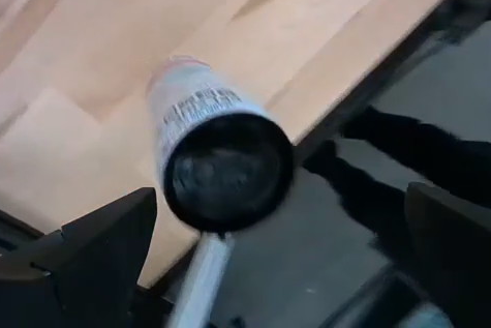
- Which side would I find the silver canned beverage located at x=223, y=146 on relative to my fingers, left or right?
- Going by the photo, left.
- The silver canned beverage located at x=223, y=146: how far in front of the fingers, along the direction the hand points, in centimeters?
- The silver canned beverage located at x=223, y=146: 2.6 centimeters.
